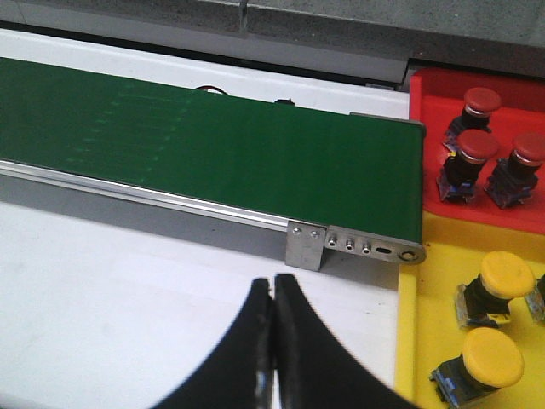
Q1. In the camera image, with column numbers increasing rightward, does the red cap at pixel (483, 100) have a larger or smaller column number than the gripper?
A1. larger

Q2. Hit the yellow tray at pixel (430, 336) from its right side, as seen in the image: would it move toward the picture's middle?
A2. yes

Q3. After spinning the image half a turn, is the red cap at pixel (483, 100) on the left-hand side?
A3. yes

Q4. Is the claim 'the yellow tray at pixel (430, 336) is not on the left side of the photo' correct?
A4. yes

